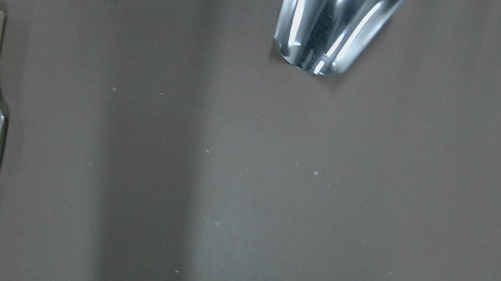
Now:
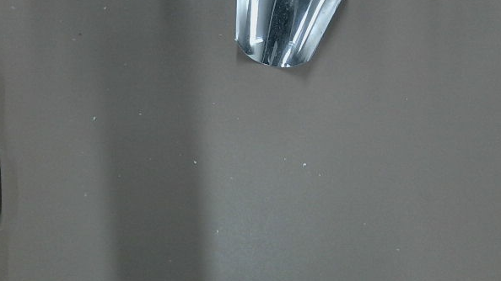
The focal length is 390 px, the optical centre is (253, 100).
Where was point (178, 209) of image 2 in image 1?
[182, 195]
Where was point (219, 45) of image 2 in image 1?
[254, 40]
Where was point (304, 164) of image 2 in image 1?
[315, 172]
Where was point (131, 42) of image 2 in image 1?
[166, 19]
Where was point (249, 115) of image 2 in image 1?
[270, 115]
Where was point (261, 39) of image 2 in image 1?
[299, 42]
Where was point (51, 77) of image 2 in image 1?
[79, 39]
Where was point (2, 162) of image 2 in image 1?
[11, 117]
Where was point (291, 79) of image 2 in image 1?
[319, 87]
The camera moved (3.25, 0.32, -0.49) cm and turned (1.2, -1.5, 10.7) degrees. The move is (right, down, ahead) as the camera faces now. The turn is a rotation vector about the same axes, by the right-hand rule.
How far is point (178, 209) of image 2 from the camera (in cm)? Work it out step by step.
In image 1: (182, 195)
Lens distortion: small
With the camera's turn undone = (182, 195) rotated by (-1.2, 1.5, -10.7) degrees = (212, 214)
Parallax in x = 212 - 178 = 34 px
Pixels from centre = 212 - 253 = -41 px
Depth = (focal length · move right - pixels from centre · move ahead) / parallax = (390 · 3.25 - (-41) · (-0.49)) / 34 = (1267.5 - 20.09) / 34 = 1247.41 / 34 = 36.7 cm
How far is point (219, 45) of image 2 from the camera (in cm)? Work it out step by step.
In image 1: (254, 40)
Lens distortion: small
With the camera's turn undone = (254, 40) rotated by (-1.2, 1.5, -10.7) degrees = (254, 48)
Parallax in x = 254 - 219 = 35 px
Pixels from centre = 254 - 253 = 1 px
Depth = (focal length · move right - pixels from centre · move ahead) / parallax = (390 · 3.25 - 1 · (-0.49)) / 35 = (1267.5 - (-0.49)) / 35 = 1267.99 / 35 = 36.2 cm
